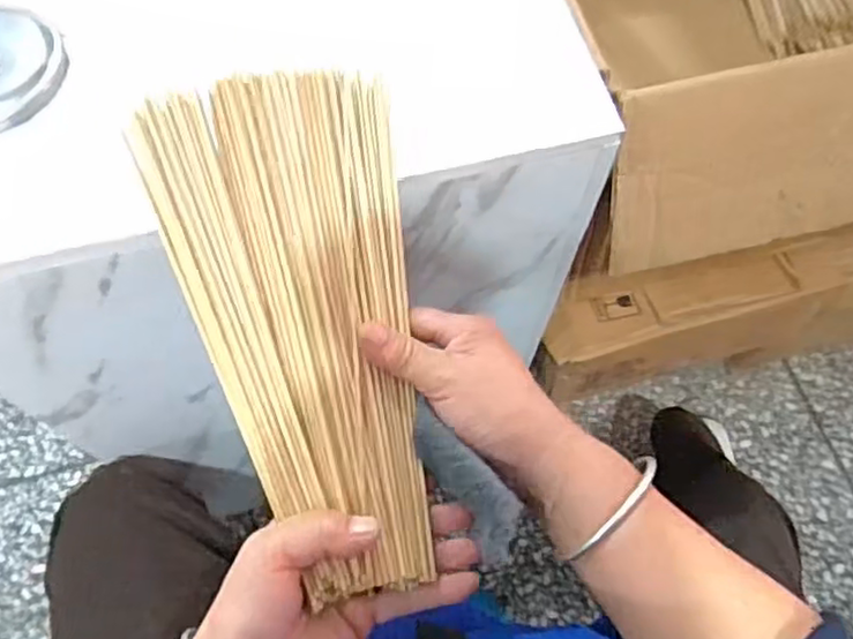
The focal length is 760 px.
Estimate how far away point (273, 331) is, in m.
0.40
